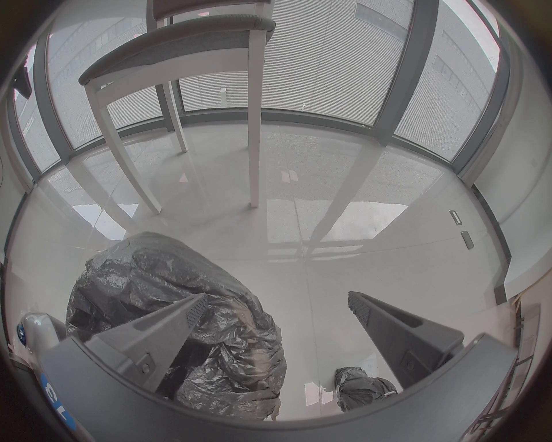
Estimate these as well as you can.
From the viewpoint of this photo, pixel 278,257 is 377 millimetres away.
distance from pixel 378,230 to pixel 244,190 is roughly 486 millimetres
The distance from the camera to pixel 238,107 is 812 millimetres.
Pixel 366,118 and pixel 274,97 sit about 707 millimetres from each other.
